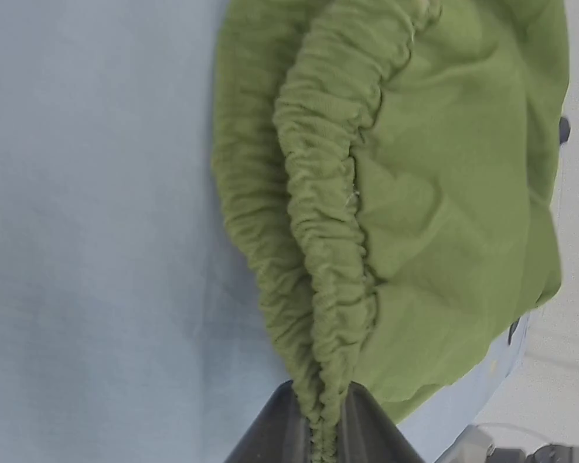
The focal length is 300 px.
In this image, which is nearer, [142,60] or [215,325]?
[142,60]

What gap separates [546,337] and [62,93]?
1.035m

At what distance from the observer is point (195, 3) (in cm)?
6.7

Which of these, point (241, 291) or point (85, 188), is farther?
point (241, 291)

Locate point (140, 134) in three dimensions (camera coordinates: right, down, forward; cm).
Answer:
(-3.5, -2.2, 6.5)

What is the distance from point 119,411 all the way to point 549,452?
59.8cm

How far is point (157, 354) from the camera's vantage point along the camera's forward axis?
0.074m

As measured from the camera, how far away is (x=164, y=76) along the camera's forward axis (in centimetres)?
6.6

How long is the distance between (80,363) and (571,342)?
3.354 feet

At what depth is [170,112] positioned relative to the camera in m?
0.069

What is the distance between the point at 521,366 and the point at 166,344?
99.7 cm

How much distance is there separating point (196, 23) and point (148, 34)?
1.4 cm

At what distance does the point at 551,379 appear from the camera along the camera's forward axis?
61.5cm

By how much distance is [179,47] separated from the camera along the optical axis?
0.067m

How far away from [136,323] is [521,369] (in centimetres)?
100.8

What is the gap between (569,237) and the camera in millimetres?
659

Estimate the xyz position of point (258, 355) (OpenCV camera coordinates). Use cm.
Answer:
(-1.1, 4.2, 10.0)

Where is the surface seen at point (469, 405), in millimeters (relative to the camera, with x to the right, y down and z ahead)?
(265, 268, 373)

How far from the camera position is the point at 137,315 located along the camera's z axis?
7.0 cm

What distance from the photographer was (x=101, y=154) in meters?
0.061

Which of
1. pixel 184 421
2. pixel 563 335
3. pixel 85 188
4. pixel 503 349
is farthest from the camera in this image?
pixel 563 335

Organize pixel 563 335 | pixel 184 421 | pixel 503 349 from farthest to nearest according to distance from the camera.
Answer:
pixel 563 335, pixel 503 349, pixel 184 421

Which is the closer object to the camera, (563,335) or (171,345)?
(171,345)
